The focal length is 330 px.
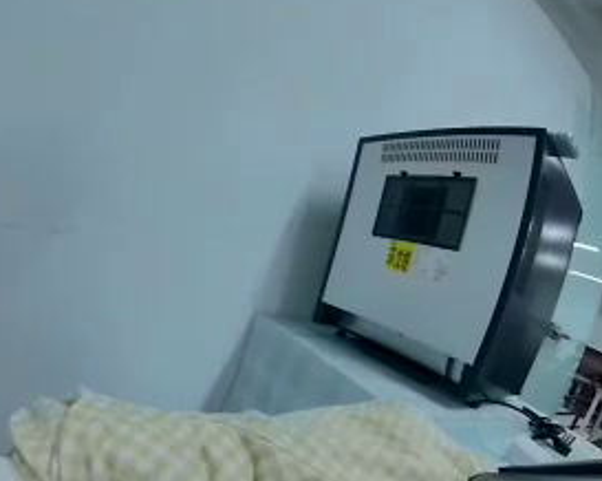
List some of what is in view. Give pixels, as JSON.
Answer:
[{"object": "garment", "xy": [212, 457]}]

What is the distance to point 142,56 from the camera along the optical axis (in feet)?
2.438

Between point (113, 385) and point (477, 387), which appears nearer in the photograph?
point (477, 387)

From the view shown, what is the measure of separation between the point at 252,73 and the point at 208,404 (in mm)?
904

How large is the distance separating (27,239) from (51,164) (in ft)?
0.599

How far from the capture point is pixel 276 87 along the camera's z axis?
35.64 inches

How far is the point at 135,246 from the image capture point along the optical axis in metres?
0.743

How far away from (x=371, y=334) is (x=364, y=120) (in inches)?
24.62

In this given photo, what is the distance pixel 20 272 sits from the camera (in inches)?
23.80

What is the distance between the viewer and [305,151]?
0.949 metres

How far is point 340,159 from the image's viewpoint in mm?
1004

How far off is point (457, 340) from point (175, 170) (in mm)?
692

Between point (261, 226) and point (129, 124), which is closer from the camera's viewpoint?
point (129, 124)

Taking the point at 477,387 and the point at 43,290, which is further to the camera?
the point at 43,290

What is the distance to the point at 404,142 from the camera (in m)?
0.761

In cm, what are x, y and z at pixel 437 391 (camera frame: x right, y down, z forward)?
(27.4, 26.7, 59.7)

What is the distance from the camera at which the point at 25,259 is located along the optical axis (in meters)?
0.611

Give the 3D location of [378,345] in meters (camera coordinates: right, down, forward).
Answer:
(0.182, 0.227, 0.747)
